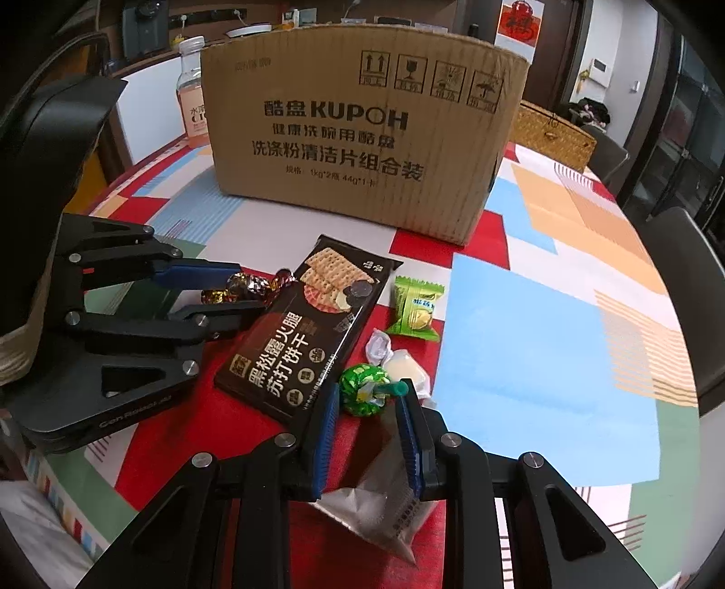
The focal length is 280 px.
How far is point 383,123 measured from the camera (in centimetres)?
14.3

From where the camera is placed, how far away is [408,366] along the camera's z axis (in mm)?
138

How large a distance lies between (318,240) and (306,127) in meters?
0.08

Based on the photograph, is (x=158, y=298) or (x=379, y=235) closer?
(x=158, y=298)

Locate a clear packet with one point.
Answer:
(385, 499)

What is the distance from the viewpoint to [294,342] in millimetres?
134

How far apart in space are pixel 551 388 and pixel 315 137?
227 mm

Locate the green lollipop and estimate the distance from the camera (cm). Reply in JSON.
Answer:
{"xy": [363, 388], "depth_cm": 11.4}

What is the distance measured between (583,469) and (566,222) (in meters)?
0.28

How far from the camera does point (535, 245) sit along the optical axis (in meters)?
0.22

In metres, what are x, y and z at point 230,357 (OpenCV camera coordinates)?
(-0.068, 0.023, 0.128)

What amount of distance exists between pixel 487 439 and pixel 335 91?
0.22 metres

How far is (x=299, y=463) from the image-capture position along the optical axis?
69mm

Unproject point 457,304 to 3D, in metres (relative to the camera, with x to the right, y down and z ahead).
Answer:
(0.059, -0.005, 0.175)

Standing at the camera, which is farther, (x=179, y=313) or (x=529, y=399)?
(x=529, y=399)

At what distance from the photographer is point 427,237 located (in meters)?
0.21

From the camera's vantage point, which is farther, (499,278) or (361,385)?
(499,278)

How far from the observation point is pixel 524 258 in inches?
8.27

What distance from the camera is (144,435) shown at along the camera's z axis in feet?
0.35
